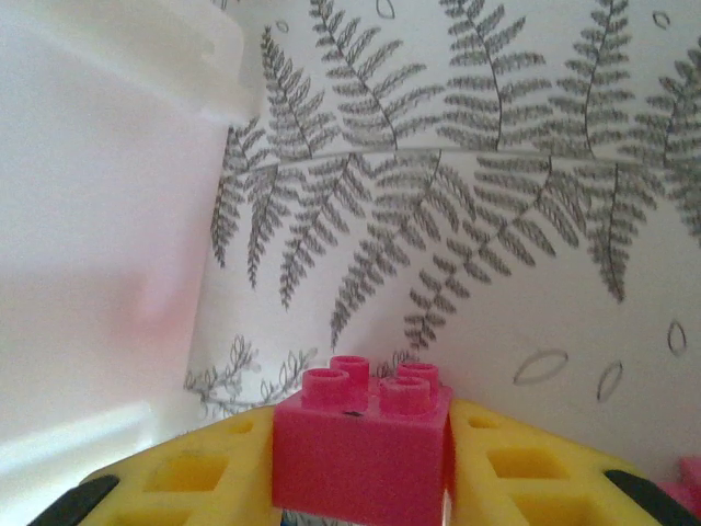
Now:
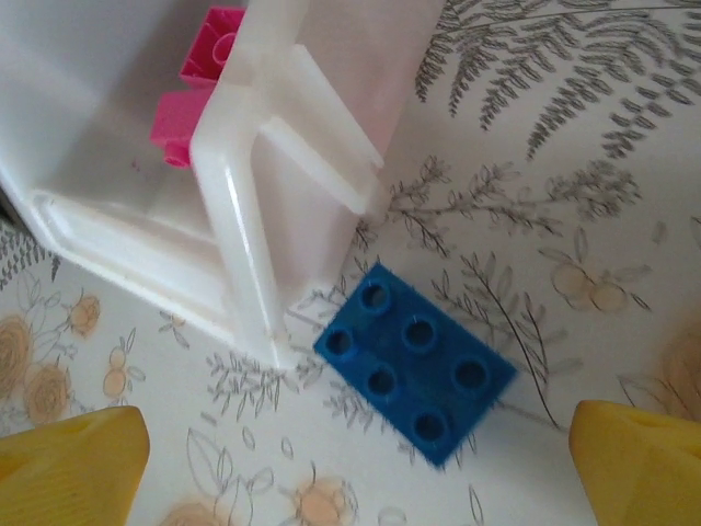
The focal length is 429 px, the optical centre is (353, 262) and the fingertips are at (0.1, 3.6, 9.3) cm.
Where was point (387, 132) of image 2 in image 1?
[182, 322]
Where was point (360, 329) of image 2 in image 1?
out of view
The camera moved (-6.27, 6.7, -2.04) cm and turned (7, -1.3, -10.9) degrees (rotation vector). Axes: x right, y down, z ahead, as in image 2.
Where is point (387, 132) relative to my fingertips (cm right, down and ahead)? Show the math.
Same point in image 1: (182, 322)
Lens distortion: small
With the camera's turn undone = (182, 322) rotated by (-7, 1.3, 10.9) degrees = (177, 342)
Parallax in x = 177 − 387 = -210 px
Pixels from centre = 177 − 353 = -176 px
Depth = (focal length × move right − pixels from centre × move ahead) / parallax = (429 × (-6.27) − (-176) × (-2.04)) / (-210) = (-2689.83 − 359.04) / (-210) = -3048.87 / (-210) = 14.5 cm
Right of the camera = (x − centre x) × depth / focal length = (387 − 353) × 14.5 / 429 = 1.1 cm
Down from the camera = (y − centre y) × depth / focal length = (132 − 262) × 14.5 / 429 = -4.4 cm
Offset = (right, down, depth) − fingertips = (1.1, -4.4, 14.5) − (0.1, 3.6, 9.3) = (1.0, -8.0, 5.2) cm
If I closed now, would that point be between the fingertips? no
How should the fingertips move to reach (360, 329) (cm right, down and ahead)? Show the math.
Same point in image 1: out of view, so can't triangulate
Estimated depth ≈ 11.9 cm
Right of the camera = (x − centre x) × depth / focal length = (360 − 353) × 11.9 / 429 = 0.2 cm
Down from the camera = (y − centre y) × depth / focal length = (329 − 262) × 11.9 / 429 = 1.9 cm
Offset = (right, down, depth) − fingertips = (0.2, 1.9, 11.9) − (0.1, 3.6, 9.3) = (0.1, -1.7, 2.6) cm
If I closed now, would that point be between the fingertips? no
